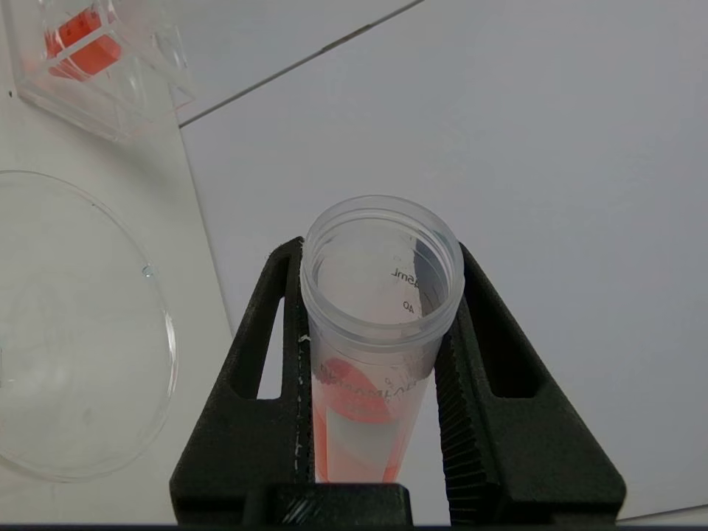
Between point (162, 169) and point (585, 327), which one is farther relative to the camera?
point (162, 169)

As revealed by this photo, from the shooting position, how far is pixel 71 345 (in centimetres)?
23.8

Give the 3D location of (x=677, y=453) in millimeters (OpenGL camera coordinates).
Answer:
(199, -116, -303)

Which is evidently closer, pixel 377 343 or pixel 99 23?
pixel 377 343

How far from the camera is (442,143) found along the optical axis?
367mm

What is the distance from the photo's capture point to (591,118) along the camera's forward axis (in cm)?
33.9

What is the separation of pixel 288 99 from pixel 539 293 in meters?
0.255

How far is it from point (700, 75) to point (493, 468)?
14.07 inches

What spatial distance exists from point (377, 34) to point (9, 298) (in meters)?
0.324

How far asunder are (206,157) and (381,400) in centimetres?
37.2

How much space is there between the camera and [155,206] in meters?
0.358

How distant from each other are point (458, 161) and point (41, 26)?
0.288 meters

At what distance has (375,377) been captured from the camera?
102 millimetres

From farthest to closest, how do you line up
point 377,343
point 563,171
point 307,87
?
point 307,87, point 563,171, point 377,343

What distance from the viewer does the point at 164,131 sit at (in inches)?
16.33

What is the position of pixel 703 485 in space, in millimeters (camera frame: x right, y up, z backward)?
(211, -133, -298)

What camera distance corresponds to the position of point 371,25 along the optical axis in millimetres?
395

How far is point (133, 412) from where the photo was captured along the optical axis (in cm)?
25.5

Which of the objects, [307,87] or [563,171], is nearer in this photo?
[563,171]

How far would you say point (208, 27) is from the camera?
1.452 ft

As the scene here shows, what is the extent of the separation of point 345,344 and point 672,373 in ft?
0.975

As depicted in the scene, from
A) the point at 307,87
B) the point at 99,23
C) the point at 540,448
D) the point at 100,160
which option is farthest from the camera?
the point at 307,87

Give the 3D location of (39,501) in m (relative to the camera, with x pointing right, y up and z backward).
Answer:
(-0.134, -0.100, -0.194)
